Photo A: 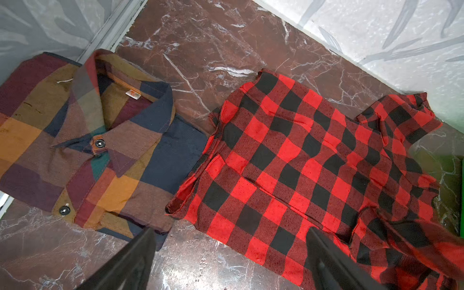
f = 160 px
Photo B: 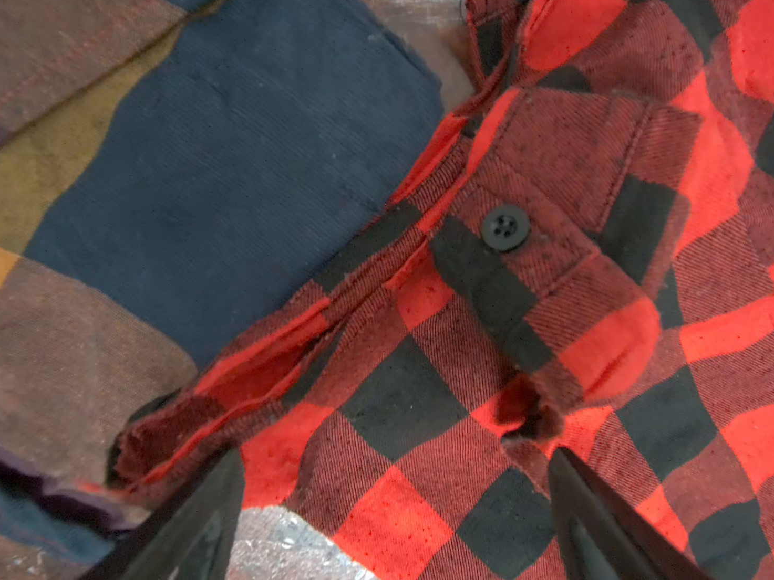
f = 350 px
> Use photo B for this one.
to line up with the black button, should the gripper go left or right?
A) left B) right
B
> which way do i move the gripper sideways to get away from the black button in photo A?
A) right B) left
A
